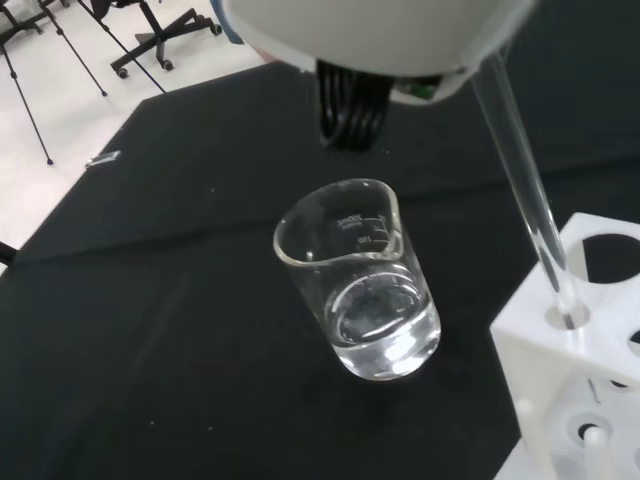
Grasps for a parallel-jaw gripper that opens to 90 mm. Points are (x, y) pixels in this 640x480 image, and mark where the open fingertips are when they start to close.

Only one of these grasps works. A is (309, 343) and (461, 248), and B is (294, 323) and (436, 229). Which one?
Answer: B

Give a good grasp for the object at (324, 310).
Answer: [[277, 297], [429, 226]]

